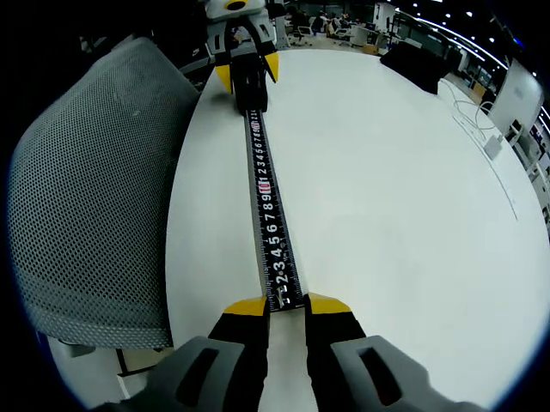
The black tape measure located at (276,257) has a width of 26 mm.
